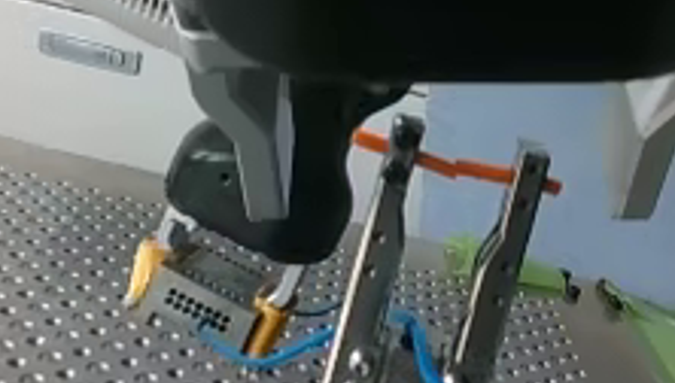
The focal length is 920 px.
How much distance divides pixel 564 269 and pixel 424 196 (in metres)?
0.15

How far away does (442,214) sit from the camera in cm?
79.1

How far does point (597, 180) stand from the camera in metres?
0.86

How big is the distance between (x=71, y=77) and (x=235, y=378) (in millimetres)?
779

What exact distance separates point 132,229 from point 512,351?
0.23 m

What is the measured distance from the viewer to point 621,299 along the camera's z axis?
0.63 metres

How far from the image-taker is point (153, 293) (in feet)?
1.23

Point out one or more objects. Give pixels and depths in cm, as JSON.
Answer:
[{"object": "connector", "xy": [211, 296], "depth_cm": 37.0}]

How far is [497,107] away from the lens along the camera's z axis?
39.34 inches

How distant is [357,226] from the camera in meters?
0.66

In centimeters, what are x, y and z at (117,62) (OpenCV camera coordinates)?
(-26.0, -15.3, 110.2)

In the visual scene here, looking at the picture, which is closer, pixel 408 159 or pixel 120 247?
pixel 408 159

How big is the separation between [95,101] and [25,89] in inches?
3.25

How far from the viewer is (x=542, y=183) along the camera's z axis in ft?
0.57

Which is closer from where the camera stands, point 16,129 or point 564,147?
point 564,147

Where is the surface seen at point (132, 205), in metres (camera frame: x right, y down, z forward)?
(-0.129, 0.008, 0.588)

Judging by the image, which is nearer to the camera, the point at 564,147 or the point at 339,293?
the point at 339,293

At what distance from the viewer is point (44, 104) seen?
3.672 ft
